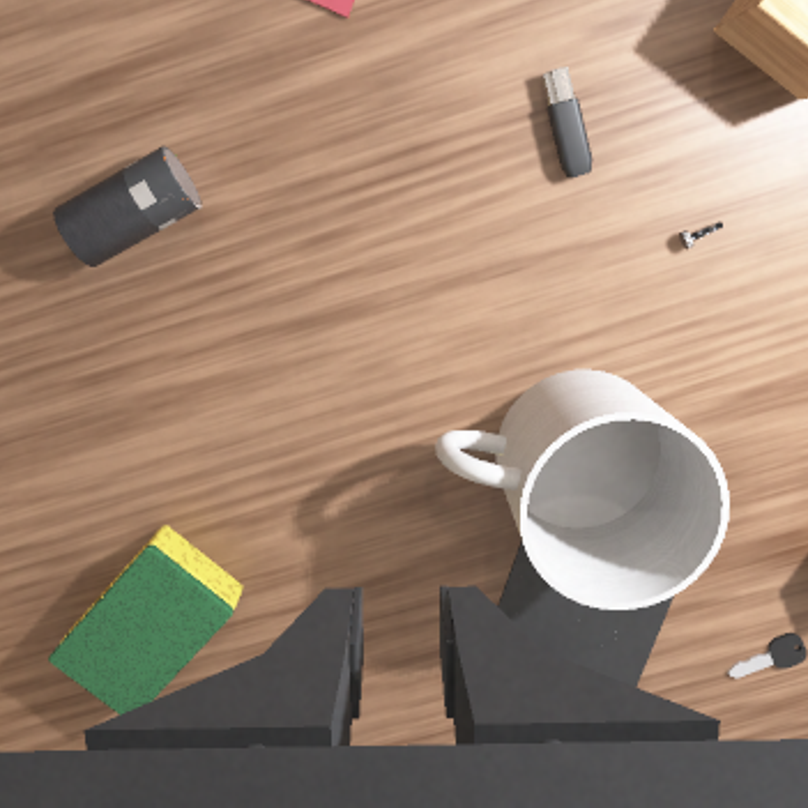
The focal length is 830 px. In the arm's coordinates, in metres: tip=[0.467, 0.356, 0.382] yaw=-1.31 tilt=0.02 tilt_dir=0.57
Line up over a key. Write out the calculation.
Key: pixel (774, 657)
Where the gripper would land: (400, 352)
Offset right in the picture ≈ 0.210 m
Offset up in the picture ≈ -0.179 m
Picture right, in the arm's axes = (cos(yaw), sin(yaw)) = (cos(-1.31), sin(-1.31)) = (0.258, -0.966)
Picture up, in the arm's axes = (-sin(yaw), cos(yaw)) = (0.966, 0.258)
Move = offset right × picture right + offset up × picture up = 0.210 × (0.258, -0.966) + (-0.179) × (0.966, 0.258) = (-0.119, -0.249) m
Goal = tip + move = (0.467, 0.356) + (-0.119, -0.249) = (0.348, 0.107) m
Distance to move = √((-0.119)² + (-0.249)²) = 0.276 m
Lined up before moving (within 0.02 m)? 0.276 ≥ 0.02, so no
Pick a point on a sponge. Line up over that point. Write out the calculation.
Sponge: pixel (148, 622)
Where the gripper would land: (400, 352)
Offset right in the picture ≈ -0.134 m
Offset up in the picture ≈ -0.135 m
Picture right, in the arm's axes = (cos(yaw), sin(yaw)) = (cos(-1.31), sin(-1.31)) = (0.258, -0.966)
Picture up, in the arm's axes = (-sin(yaw), cos(yaw)) = (0.966, 0.258)
Move = offset right × picture right + offset up × picture up = -0.134 × (0.258, -0.966) + (-0.135) × (0.966, 0.258) = (-0.165, 0.095) m
Goal = tip + move = (0.467, 0.356) + (-0.165, 0.095) = (0.302, 0.451) m
Distance to move = √((-0.165)² + 0.095²) = 0.190 m
Lined up before moving (within 0.02 m)? 0.190 ≥ 0.02, so no
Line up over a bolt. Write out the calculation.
Bolt: pixel (696, 235)
Where the gripper would land: (400, 352)
Offset right in the picture ≈ 0.149 m
Offset up in the picture ≈ 0.058 m
Picture right, in the arm's axes = (cos(yaw), sin(yaw)) = (cos(-1.31), sin(-1.31)) = (0.258, -0.966)
Picture up, in the arm's axes = (-sin(yaw), cos(yaw)) = (0.966, 0.258)
Move = offset right × picture right + offset up × picture up = 0.149 × (0.258, -0.966) + 0.058 × (0.966, 0.258) = (0.094, -0.129) m
Goal = tip + move = (0.467, 0.356) + (0.094, -0.129) = (0.561, 0.227) m
Distance to move = √(0.094² + (-0.129)²) = 0.160 m
Lined up before moving (within 0.02 m)? 0.160 ≥ 0.02, so no
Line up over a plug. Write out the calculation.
Plug: pixel (567, 123)
Where the gripper would land: (400, 352)
Offset right in the picture ≈ 0.082 m
Offset up in the picture ≈ 0.113 m
Picture right, in the arm's axes = (cos(yaw), sin(yaw)) = (cos(-1.31), sin(-1.31)) = (0.258, -0.966)
Picture up, in the arm's axes = (-sin(yaw), cos(yaw)) = (0.966, 0.258)
Move = offset right × picture right + offset up × picture up = 0.082 × (0.258, -0.966) + 0.113 × (0.966, 0.258) = (0.130, -0.050) m
Goal = tip + move = (0.467, 0.356) + (0.130, -0.050) = (0.597, 0.306) m
Distance to move = √(0.130² + (-0.050)²) = 0.139 m
Lined up before moving (within 0.02 m)? 0.139 ≥ 0.02, so no
